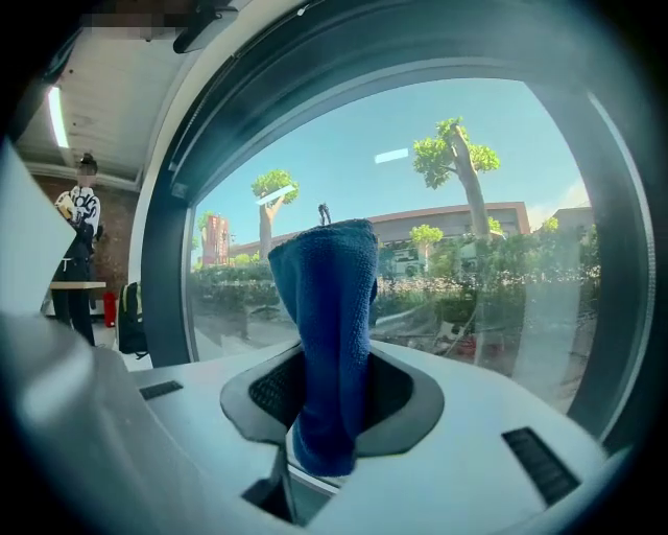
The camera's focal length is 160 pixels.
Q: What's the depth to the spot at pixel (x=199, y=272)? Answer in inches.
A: 14 inches
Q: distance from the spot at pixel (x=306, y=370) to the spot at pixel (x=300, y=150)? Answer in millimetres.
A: 271 millimetres
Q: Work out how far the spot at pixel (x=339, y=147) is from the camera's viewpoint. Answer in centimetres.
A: 18 centimetres
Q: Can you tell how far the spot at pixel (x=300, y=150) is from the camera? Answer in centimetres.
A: 21 centimetres
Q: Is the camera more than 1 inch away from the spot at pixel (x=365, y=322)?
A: Yep
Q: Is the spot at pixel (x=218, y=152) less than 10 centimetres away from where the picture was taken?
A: Nope
